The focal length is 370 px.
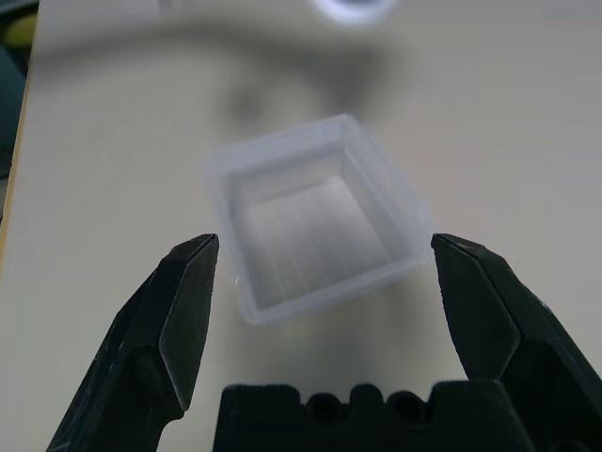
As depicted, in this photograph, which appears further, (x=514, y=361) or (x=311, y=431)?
(x=514, y=361)

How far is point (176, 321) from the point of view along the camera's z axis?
8.6 centimetres

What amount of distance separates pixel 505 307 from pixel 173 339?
7.5cm

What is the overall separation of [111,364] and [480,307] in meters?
0.085

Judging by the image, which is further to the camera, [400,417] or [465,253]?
[465,253]

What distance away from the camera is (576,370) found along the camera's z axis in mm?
67

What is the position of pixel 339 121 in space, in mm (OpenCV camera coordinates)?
(31, -73, 262)

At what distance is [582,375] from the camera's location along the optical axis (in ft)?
0.218

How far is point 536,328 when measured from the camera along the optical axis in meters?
0.075

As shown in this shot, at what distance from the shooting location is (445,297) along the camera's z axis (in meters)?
0.113

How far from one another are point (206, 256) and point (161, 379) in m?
0.039

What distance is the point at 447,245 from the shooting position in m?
0.112

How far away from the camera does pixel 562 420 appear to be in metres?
0.069

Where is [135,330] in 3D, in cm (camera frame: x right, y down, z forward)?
(-3.4, 2.3, 7.9)

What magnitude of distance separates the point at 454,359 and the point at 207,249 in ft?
0.453

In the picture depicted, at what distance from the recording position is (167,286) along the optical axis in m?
0.088

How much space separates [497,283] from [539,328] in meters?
0.015

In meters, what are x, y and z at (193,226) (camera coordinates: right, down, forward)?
(-0.063, 0.001, 0.231)

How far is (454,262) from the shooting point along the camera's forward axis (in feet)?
0.351

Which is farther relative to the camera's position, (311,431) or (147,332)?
(147,332)

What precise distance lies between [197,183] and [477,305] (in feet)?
0.656
